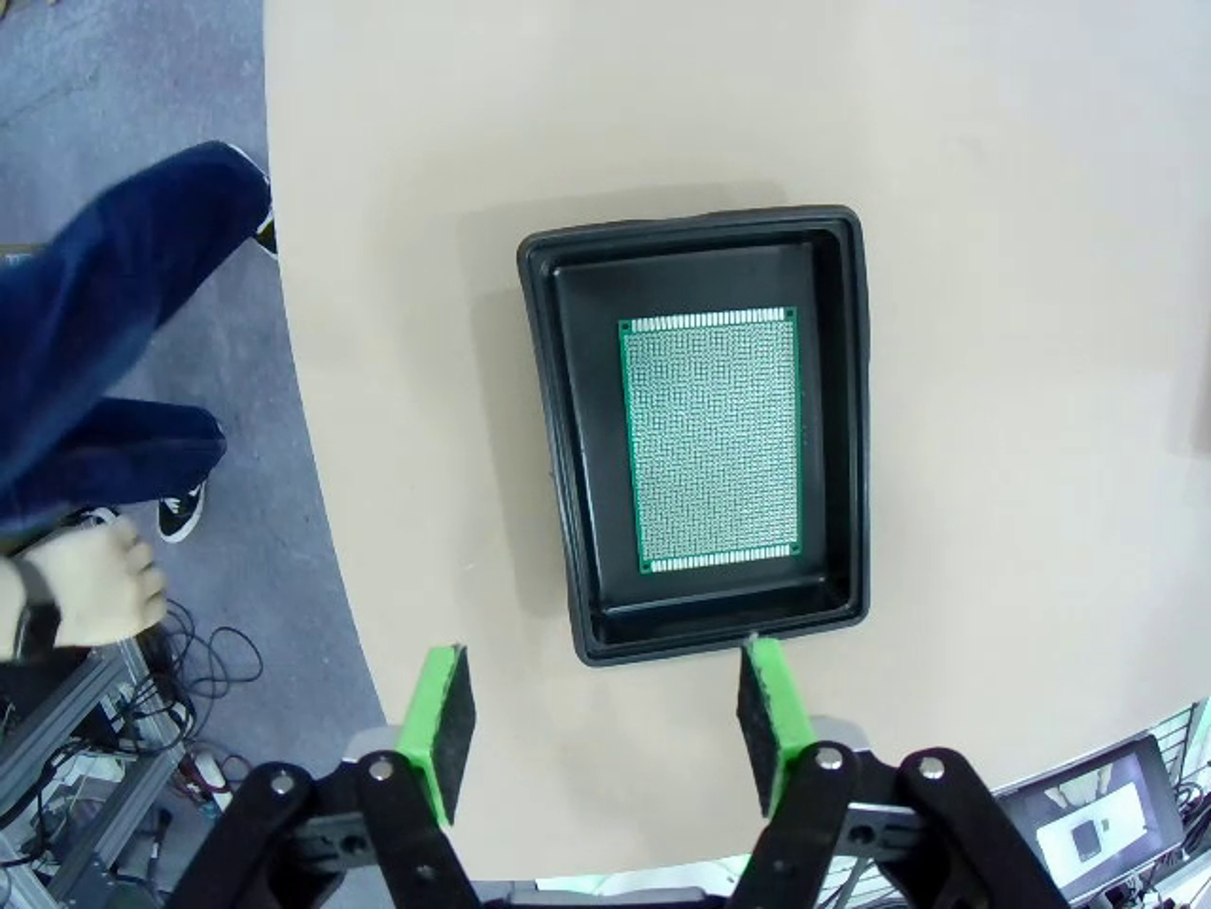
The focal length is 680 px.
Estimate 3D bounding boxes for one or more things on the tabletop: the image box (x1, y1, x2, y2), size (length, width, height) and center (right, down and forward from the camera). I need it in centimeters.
black plastic tray: [518, 206, 869, 665], [18.8, 13.6, 3.3], [4.5, -0.6, 29.0] cm

